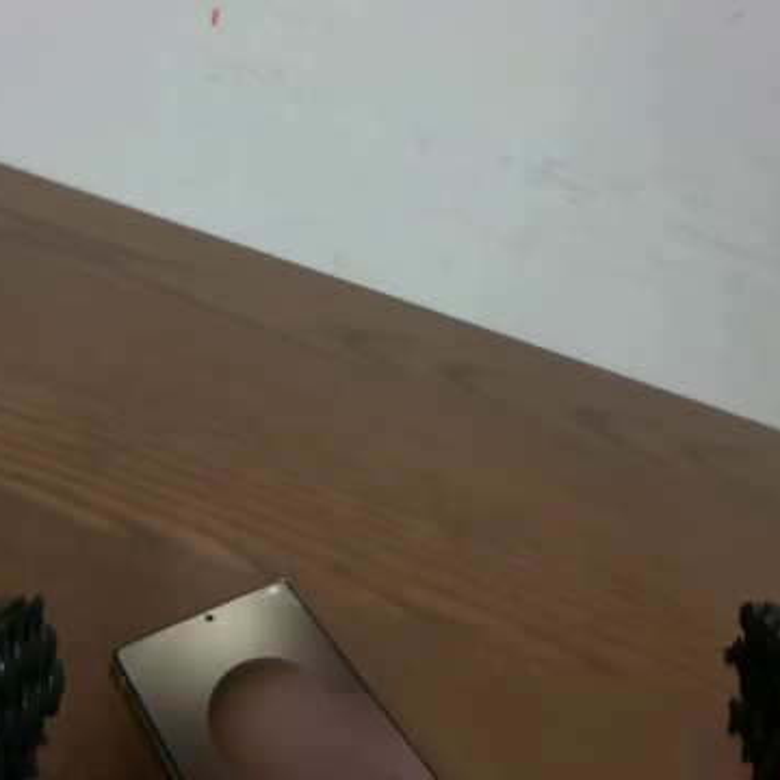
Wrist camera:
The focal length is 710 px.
<question>how far sideways is the phone at [256, 705] from the tool tip
Measure in centimeters. Tell me briefly.</question>
<answer>Roughly 5.5 centimeters to the left.</answer>
<question>Tool tip moves 20 centimeters along its heading. Still short of the phone at [256, 705] afterwards?</question>
<answer>no</answer>
<question>I'm the arm. In my wrist camera, how far is the phone at [256, 705] above or below where I'm pointing? Measure in centimeters. Tell me briefly.</question>
<answer>14.2 centimeters down.</answer>
